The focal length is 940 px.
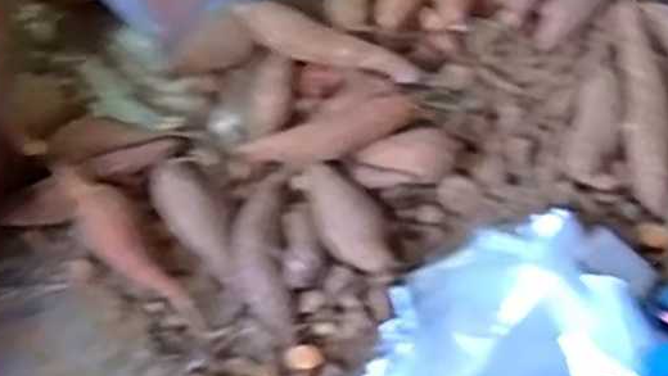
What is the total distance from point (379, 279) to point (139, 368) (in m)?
0.162

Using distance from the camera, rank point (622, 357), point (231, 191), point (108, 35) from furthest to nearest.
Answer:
point (108, 35) → point (231, 191) → point (622, 357)

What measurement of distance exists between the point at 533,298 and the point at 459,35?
0.745 feet

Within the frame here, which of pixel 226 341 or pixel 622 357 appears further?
pixel 226 341

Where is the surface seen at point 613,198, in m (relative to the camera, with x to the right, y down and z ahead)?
(0.183, 0.007, 0.609)

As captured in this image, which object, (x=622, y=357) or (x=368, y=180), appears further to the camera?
(x=368, y=180)

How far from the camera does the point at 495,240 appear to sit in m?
0.571

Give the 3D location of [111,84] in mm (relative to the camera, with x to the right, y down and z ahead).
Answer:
(-163, -76, 706)

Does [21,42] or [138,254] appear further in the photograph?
[21,42]

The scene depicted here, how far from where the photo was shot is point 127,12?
69.6 cm

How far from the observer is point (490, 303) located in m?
0.560

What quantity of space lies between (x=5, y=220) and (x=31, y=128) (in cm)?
6.3

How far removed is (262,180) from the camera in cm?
64.5

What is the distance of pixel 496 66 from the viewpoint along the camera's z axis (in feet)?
2.235

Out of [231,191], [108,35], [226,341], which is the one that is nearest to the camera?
[226,341]

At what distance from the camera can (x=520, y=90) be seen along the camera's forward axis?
66.9 cm

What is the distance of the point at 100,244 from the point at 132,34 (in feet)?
0.589

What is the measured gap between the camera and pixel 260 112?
667 millimetres

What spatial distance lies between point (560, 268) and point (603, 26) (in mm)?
209

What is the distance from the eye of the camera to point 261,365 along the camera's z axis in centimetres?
58.7

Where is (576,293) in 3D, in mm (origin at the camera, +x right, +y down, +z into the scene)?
(141, 61, 541)

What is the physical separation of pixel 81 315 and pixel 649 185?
37.9 centimetres

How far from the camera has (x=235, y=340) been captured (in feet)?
1.944
